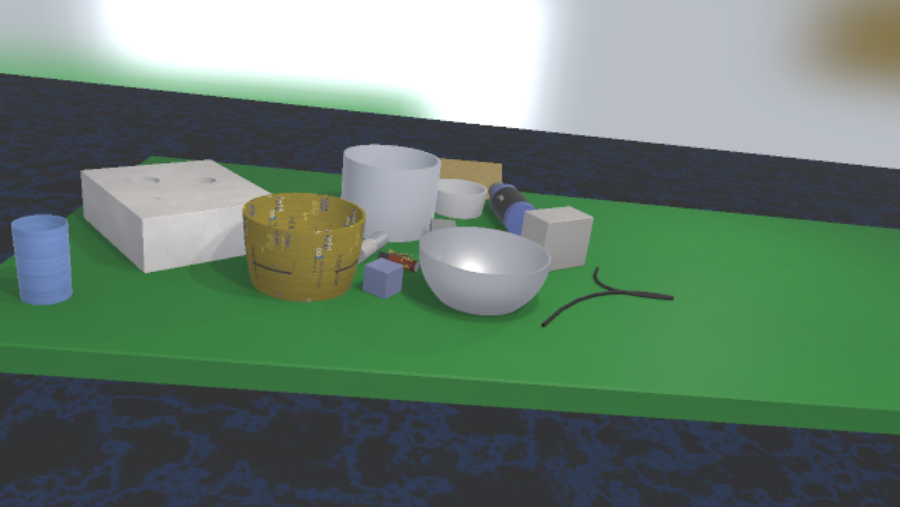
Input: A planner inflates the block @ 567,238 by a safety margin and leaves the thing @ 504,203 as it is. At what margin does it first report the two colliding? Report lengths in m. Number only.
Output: 0.057
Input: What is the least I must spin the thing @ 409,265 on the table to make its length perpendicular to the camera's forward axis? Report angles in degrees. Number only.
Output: 22
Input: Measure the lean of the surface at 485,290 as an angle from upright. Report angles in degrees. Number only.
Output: 13
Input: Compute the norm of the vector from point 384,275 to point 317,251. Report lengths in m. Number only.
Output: 0.083
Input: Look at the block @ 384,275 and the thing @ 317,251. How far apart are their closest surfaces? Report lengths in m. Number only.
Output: 0.009
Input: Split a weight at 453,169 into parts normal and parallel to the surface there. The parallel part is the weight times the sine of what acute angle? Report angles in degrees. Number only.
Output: 45
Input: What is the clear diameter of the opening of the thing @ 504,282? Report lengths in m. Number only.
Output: 0.141
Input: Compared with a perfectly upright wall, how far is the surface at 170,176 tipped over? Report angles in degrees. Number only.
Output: 90
